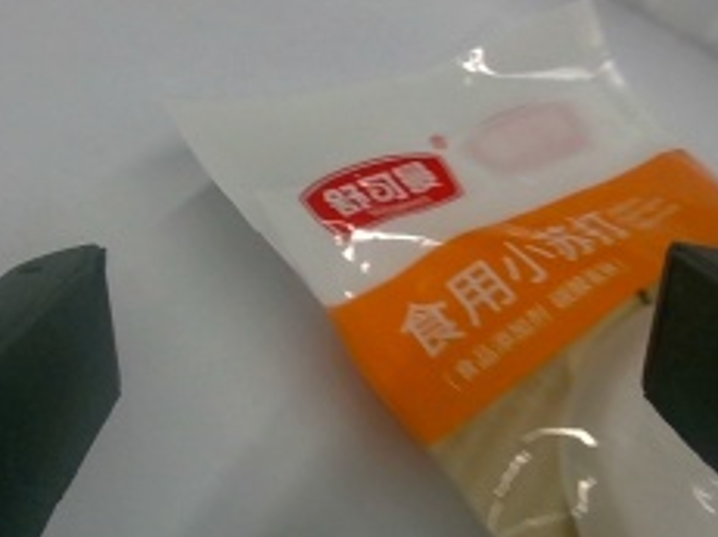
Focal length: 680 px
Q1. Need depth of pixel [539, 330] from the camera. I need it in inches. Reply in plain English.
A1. Pixel [539, 330] lies at roughly 6.0 in from the camera.

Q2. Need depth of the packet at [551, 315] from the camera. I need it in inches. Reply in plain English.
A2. The packet at [551, 315] lies at roughly 6.0 in from the camera.

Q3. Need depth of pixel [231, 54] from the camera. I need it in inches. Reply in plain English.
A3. Pixel [231, 54] lies at roughly 8.0 in from the camera.

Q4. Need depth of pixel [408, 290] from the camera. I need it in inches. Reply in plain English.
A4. Pixel [408, 290] lies at roughly 6.1 in from the camera.

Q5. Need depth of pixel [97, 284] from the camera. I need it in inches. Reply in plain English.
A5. Pixel [97, 284] lies at roughly 3.6 in from the camera.

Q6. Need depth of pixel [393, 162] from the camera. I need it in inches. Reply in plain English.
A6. Pixel [393, 162] lies at roughly 7.3 in from the camera.

